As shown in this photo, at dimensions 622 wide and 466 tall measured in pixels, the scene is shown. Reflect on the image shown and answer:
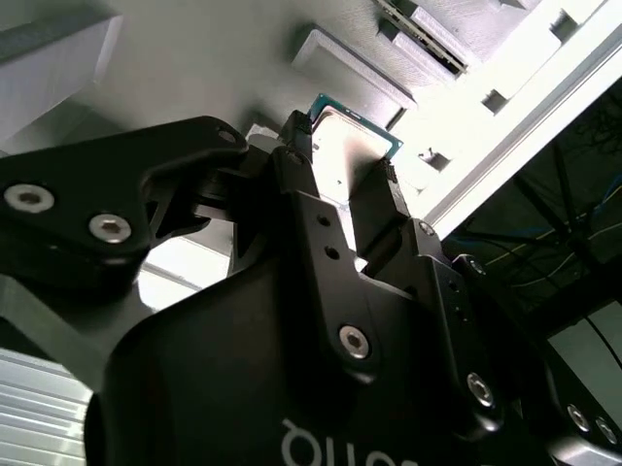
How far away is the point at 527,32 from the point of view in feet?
0.566

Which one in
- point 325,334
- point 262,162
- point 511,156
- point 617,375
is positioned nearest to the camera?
point 325,334

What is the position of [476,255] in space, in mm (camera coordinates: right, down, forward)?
(589, 85, 1348)

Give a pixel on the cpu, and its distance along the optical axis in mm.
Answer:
(355, 136), 150 mm

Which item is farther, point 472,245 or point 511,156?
point 472,245

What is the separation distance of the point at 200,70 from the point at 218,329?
142mm

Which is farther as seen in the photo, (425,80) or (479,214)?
(479,214)

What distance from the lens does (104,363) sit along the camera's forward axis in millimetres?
60

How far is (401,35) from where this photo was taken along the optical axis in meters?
0.143

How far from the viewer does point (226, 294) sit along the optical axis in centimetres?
7.3

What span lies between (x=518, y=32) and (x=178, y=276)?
0.236 meters

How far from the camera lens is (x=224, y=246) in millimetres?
237

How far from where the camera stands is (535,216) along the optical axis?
124.4cm

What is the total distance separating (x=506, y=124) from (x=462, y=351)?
0.525 feet

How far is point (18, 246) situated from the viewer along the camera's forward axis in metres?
0.059

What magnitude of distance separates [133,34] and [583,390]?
0.659ft

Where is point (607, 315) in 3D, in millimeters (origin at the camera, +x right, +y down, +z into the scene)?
(834, 233, 1060)

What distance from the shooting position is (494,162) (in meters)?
0.212
